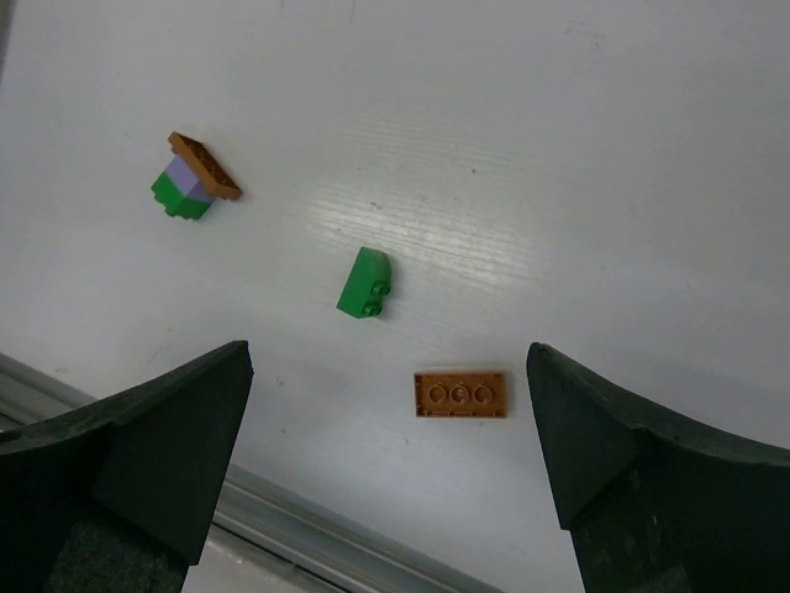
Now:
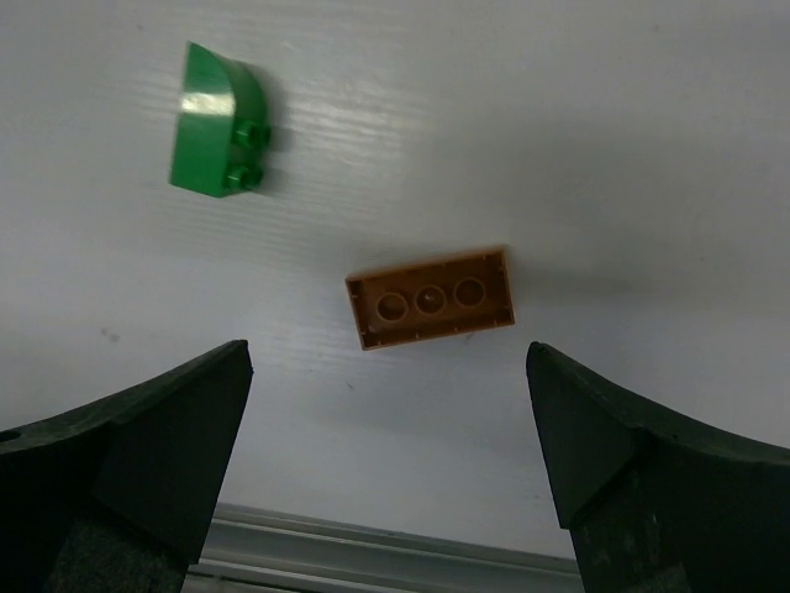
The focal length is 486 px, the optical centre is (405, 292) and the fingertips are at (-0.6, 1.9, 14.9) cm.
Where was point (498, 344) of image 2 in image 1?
[496, 429]
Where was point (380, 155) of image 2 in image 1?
[445, 309]
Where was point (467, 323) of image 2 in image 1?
[479, 412]
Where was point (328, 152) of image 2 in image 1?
[418, 303]
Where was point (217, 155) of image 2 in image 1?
[362, 297]
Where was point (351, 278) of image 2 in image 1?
[417, 373]
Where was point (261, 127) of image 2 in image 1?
[386, 287]
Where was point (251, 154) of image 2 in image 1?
[378, 299]
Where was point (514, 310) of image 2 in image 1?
[506, 411]
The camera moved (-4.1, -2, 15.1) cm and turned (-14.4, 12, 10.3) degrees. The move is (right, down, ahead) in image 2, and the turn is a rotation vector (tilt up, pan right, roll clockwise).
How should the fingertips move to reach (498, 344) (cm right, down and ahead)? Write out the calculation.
In image 1: (496, 429)
Lens distortion: small
Corrected for the turn = (496, 429) rotated by (14.4, -12, -10.3) degrees = (403, 294)
Shift in x = 403 - 498 = -95 px
Pixels from centre = 403 - 405 = -2 px
Depth = (focal length * move right - pixels from centre * move ahead) / shift = (486 * (-4.1) - (-2) * 15.1) / (-95) = (-1992.6 - (-30.2)) / (-95) = -1962.4 / (-95) = 20.7 cm
Right of the camera = (x - centre x) * depth / focal length = (498 - 405) * 20.7 / 486 = 4.0 cm
Down from the camera = (y - centre y) * depth / focal length = (344 - 292) * 20.7 / 486 = 2.2 cm
Offset = (right, down, depth) - fingertips = (4.0, 2.2, 20.7) - (-0.6, 1.9, 14.9) = (4.6, 0.3, 5.8) cm
Between the fingers? no
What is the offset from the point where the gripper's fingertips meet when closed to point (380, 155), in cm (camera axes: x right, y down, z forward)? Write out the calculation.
In image 1: (445, 309)
Lens distortion: small
Corrected for the turn = (445, 309) rotated by (14.4, -12, -10.3) degrees = (334, 187)
Shift in x = 334 - 380 = -46 px
Pixels from centre = 334 - 405 = -71 px
Depth = (focal length * move right - pixels from centre * move ahead) / shift = (486 * (-4.1) - (-71) * 15.1) / (-46) = (-1992.6 - (-1072.1)) / (-46) = -920.5 / (-46) = 20.0 cm
Right of the camera = (x - centre x) * depth / focal length = (380 - 405) * 20.0 / 486 = -1.0 cm
Down from the camera = (y - centre y) * depth / focal length = (155 - 292) * 20.0 / 486 = -5.6 cm
Offset = (right, down, depth) - fingertips = (-1.0, -5.6, 20.0) - (-0.6, 1.9, 14.9) = (-0.4, -7.5, 5.1) cm
Between the fingers? no
